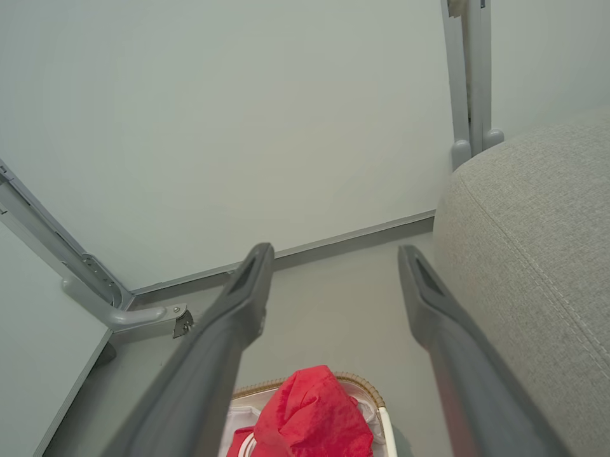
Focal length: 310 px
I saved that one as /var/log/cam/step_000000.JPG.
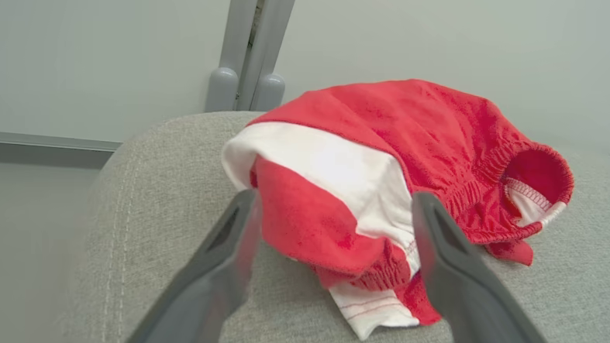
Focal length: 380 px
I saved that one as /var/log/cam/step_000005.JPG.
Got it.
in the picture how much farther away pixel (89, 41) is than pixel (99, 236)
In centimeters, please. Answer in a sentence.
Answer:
The depth of pixel (89, 41) exceeds that of pixel (99, 236) by 27.4 centimeters.
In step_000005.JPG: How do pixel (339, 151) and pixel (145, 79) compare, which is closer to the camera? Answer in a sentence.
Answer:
In the comparison between pixel (339, 151) and pixel (145, 79), the closer to the camera is pixel (339, 151).
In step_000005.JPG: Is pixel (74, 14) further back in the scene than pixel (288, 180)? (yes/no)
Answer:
yes
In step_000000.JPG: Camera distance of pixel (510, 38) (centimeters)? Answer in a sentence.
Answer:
Relative to the camera, pixel (510, 38) sits at a depth of 54.9 centimeters.
